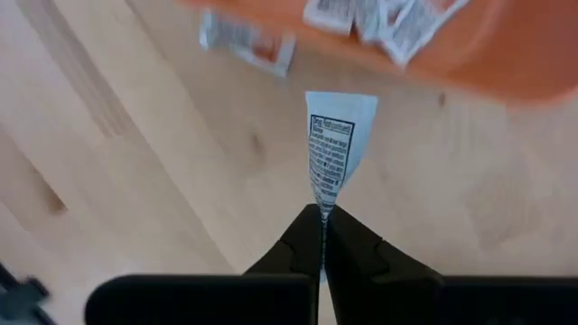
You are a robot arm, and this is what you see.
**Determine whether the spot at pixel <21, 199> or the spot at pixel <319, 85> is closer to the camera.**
The spot at pixel <319, 85> is the nearer one.

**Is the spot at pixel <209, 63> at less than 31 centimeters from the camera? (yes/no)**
Yes

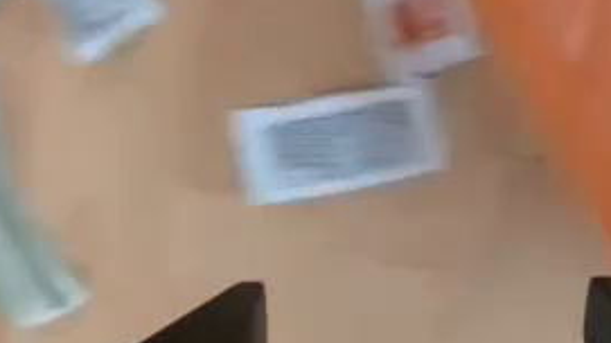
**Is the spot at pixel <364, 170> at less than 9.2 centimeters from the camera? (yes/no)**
No

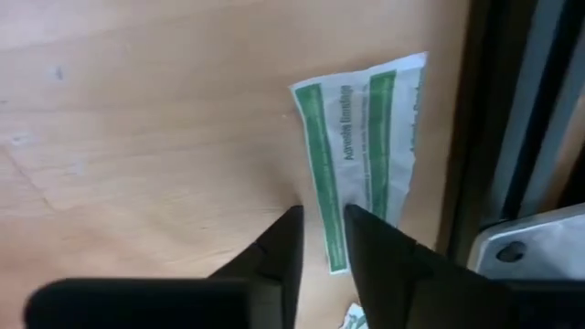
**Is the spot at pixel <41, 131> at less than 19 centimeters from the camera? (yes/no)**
Yes

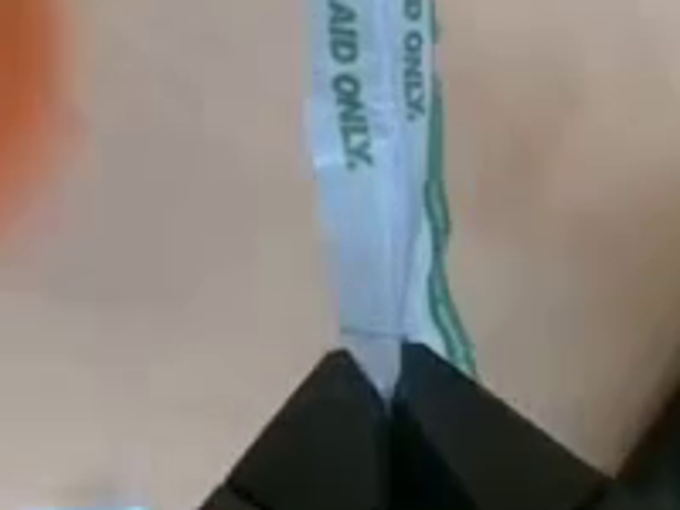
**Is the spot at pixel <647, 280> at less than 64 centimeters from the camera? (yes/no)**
Yes

